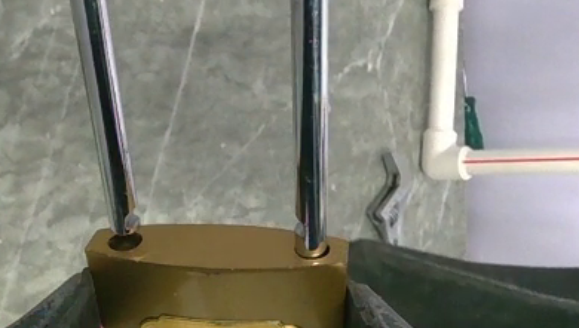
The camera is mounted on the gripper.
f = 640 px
Which lies at the greater depth: point [260, 201] or point [52, 276]?
(1) point [260, 201] (2) point [52, 276]
Answer:
(1) point [260, 201]
Which lies at the greater depth: point [499, 79] or point [434, 24]?
(1) point [434, 24] (2) point [499, 79]
Answer:
(2) point [499, 79]
Which lies at the greater depth: point [506, 158] or point [28, 299]?
(1) point [28, 299] (2) point [506, 158]
Answer:
(2) point [506, 158]
So how far is point [506, 158] from point [260, 201]?
(1) 3.1 inches (2) 1.7 inches (3) 10.1 inches (4) 5.6 inches
Answer:
(3) 10.1 inches
How long would a straight line from point [28, 299] to point [553, 11] be?
(1) 50.7 inches (2) 101.4 inches (3) 203.1 inches (4) 25.3 inches
Answer:
(4) 25.3 inches
How far away from the viewer does point [553, 11] sit?
(1) 16.1 inches (2) 29.3 inches
Answer:
(2) 29.3 inches
What is the distance between point [434, 24] and point [499, 79], measured point to point?
(1) 28.5 inches (2) 13.1 inches (3) 6.0 inches
Answer:
(3) 6.0 inches
